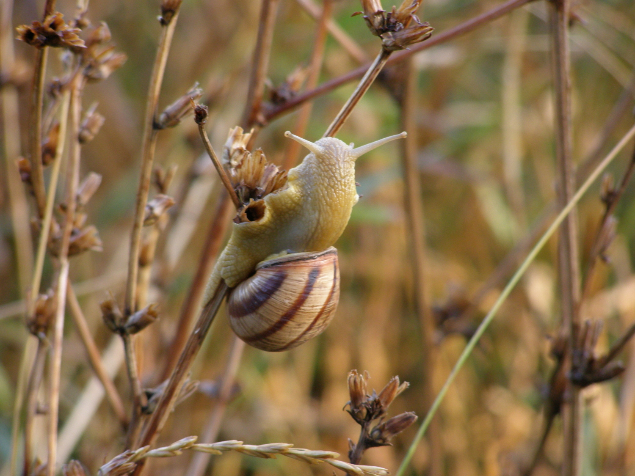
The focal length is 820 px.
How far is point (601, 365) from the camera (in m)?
0.159
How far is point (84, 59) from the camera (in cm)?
14.4
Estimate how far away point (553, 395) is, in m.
0.177
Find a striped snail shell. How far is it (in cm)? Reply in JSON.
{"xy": [285, 299], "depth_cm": 13.6}
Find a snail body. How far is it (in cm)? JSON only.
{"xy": [296, 219], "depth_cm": 15.0}
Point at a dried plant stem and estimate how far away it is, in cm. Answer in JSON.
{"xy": [141, 211], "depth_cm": 13.5}
